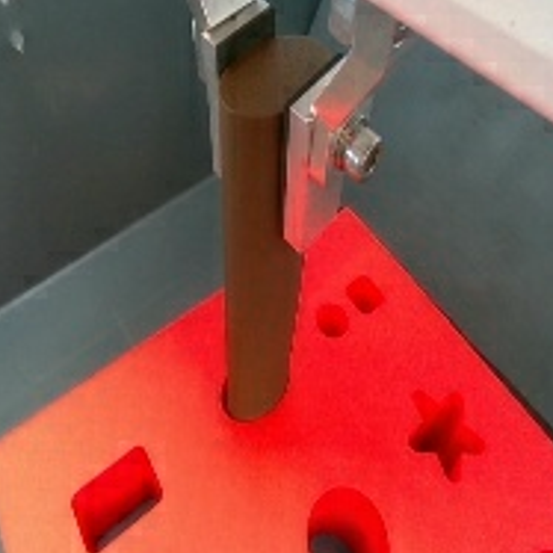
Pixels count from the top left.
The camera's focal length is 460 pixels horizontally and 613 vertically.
Would you say pixel <306, 161> or pixel <161, 309> is farther from the camera?
A. pixel <161, 309> B. pixel <306, 161>
A

Estimate depth: pixel <140, 415>.
A. 11 cm B. 22 cm
B

Can you tell how much farther the camera is from pixel <397, 279> than from pixel <406, 533>?
A. 4 cm B. 7 cm
B

Report the depth value at pixel <72, 448>.
A. 21 cm B. 11 cm
A

Is distance camera to pixel <282, 241> smaller than 7.7 cm?
A. Yes B. No
B

What distance is there between pixel <306, 161> and pixel <406, 533>?
A. 38 cm B. 9 cm C. 14 cm D. 24 cm
C

